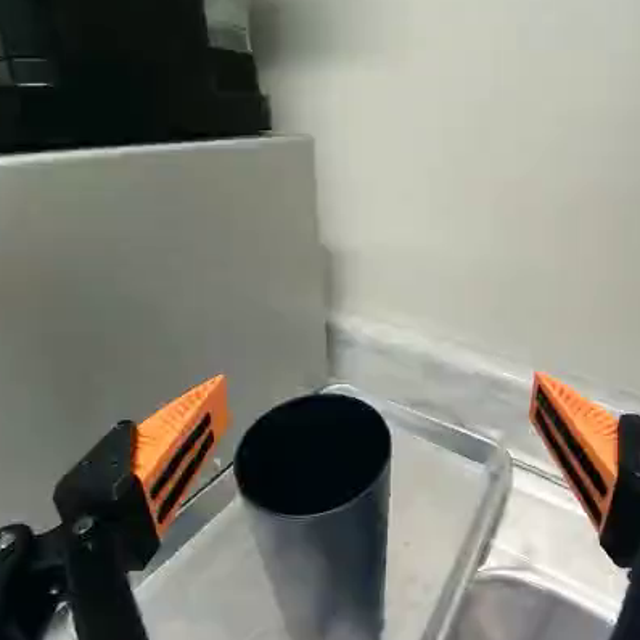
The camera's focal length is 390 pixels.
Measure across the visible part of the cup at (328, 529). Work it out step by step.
Actual size ≈ 7.6 cm
Edges: (252, 527), (387, 532)
Size in pixels = √((387 - 252)² + (532 - 527)²) = 135 px
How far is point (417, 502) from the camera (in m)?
0.374
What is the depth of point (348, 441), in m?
0.253
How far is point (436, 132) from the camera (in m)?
0.378
